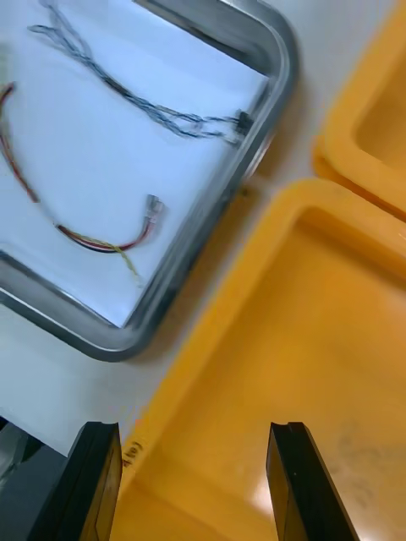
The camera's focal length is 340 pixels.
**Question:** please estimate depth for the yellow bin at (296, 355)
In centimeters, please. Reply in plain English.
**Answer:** The yellow bin at (296, 355) sits 25.6 cm from the camera.

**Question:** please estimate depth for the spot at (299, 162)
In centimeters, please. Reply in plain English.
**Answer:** The spot at (299, 162) sits 23.5 cm from the camera.

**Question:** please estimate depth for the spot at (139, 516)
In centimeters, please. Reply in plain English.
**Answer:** The spot at (139, 516) sits 27.2 cm from the camera.

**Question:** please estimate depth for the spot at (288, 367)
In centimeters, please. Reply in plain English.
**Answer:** The spot at (288, 367) sits 25.8 cm from the camera.

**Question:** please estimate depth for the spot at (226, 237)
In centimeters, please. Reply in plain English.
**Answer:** The spot at (226, 237) sits 25.1 cm from the camera.

